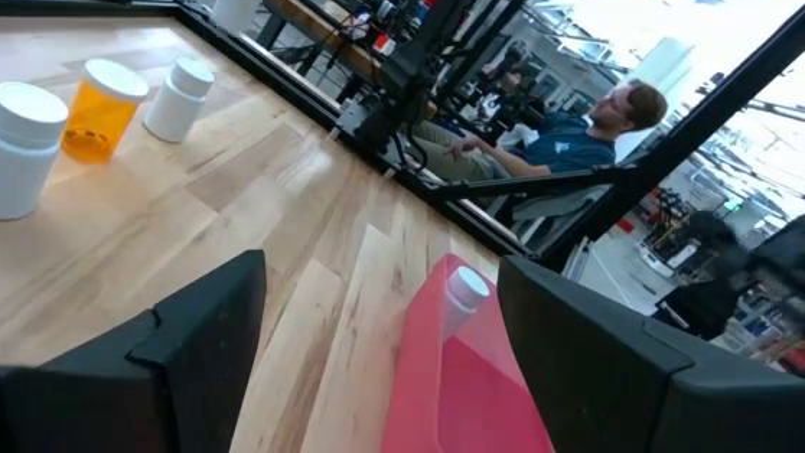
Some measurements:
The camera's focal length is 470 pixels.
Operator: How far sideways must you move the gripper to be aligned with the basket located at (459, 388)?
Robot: 88 mm to the right.
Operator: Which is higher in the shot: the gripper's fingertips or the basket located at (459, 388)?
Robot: In the shot, the gripper's fingertips appear higher than the basket located at (459, 388).
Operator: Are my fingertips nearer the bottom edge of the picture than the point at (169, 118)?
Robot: Yes.
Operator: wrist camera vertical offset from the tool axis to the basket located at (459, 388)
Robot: You need 241 mm down.
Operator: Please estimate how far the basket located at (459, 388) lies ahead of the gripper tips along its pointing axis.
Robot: Still 229 mm.
